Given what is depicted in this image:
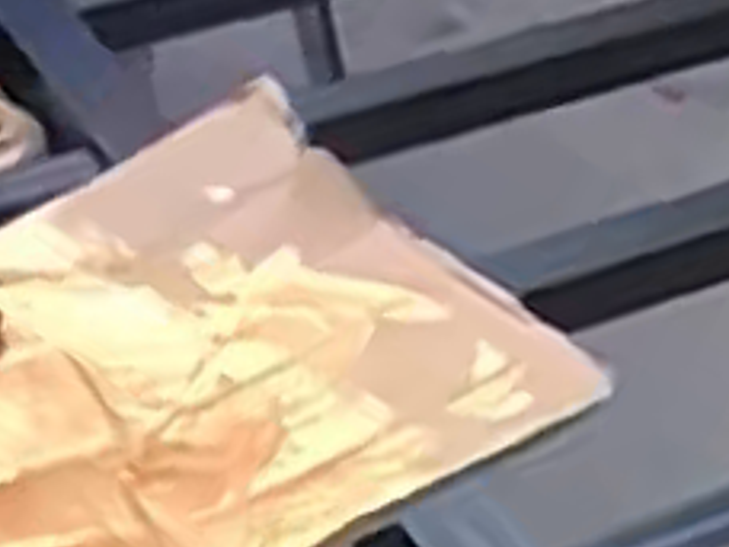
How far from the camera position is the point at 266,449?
39.7 centimetres

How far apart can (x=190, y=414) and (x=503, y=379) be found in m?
0.066

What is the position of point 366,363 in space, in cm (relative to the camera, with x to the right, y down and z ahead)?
(0.0, 1.9, 42.0)

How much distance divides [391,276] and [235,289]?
0.036 m

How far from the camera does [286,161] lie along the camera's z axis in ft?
1.537

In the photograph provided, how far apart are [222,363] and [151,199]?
2.19 inches

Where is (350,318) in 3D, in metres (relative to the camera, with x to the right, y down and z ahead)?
(-0.003, 0.010, 0.431)

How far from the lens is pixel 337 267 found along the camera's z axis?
444 mm

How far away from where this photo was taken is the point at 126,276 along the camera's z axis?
0.452m

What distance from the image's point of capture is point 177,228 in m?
0.460

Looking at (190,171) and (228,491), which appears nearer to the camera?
(228,491)

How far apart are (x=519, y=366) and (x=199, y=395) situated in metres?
0.070

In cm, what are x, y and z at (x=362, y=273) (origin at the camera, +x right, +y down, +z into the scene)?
(0.0, 0.0, 44.3)

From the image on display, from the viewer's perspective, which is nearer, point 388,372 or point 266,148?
point 388,372

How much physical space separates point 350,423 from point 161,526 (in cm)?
4.6

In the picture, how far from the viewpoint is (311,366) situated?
421 millimetres

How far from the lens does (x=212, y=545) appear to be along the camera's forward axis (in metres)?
0.373

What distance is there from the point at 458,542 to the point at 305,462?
0.147 meters

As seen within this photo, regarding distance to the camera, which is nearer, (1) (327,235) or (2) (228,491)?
(2) (228,491)

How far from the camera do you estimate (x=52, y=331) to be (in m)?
0.439

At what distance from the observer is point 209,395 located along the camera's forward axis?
42.1 cm
